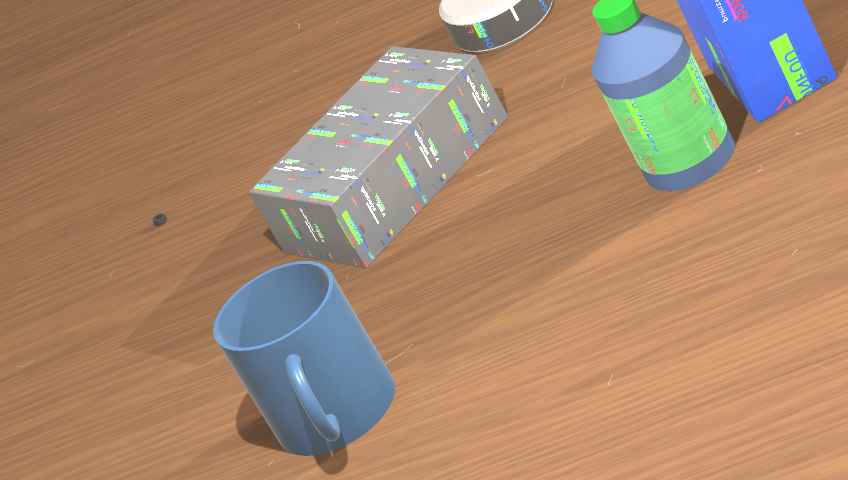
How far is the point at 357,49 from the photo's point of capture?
2500 mm

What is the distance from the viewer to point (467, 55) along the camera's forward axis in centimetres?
228.5

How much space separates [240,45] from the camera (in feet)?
8.518

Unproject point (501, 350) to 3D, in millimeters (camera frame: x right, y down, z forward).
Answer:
(52, 74, 2078)

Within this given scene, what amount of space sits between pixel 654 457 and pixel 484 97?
45.7cm

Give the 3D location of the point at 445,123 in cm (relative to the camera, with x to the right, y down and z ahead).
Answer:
(1.6, -8.5, 226.9)

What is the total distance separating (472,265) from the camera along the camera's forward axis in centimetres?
217.5

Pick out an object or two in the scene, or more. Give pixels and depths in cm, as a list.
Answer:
- mug (305, 358): 203.3 cm

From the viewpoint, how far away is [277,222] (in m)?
2.274

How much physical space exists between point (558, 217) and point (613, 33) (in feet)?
0.505

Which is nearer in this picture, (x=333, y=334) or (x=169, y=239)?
(x=333, y=334)

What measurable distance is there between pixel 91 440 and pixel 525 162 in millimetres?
370

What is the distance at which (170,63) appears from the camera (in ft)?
8.620

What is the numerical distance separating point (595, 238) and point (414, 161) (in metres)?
0.181

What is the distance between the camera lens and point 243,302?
6.877 feet

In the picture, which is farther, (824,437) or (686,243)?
(686,243)

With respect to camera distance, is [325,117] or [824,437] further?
[325,117]

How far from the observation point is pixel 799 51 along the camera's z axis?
7.019 feet
